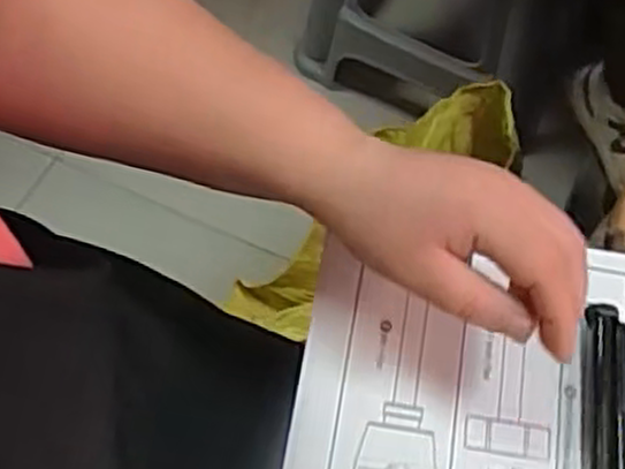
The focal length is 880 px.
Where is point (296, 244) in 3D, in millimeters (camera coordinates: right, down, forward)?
(-11, 8, 668)

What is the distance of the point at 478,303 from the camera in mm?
340

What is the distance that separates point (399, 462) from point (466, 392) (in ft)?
0.15

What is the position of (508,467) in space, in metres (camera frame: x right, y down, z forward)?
(0.089, 0.106, 0.393)

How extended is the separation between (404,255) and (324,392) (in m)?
0.09

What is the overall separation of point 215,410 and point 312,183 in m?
0.17

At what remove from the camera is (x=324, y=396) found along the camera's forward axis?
40.2cm

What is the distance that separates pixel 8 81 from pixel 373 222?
0.15m

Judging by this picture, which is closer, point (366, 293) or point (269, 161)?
point (269, 161)

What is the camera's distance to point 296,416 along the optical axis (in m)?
0.40

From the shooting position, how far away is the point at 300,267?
74.8 cm

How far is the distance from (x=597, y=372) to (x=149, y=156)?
229 millimetres

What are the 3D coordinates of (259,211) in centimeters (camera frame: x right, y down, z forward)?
(-3.7, -1.7, 65.6)

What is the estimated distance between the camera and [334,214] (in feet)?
1.17

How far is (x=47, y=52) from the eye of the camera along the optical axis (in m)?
0.35

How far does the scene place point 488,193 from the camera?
33.6 centimetres

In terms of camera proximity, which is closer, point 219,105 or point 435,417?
point 219,105

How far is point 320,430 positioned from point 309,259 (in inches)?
13.75

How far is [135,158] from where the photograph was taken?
15.55 inches

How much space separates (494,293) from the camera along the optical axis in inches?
13.36
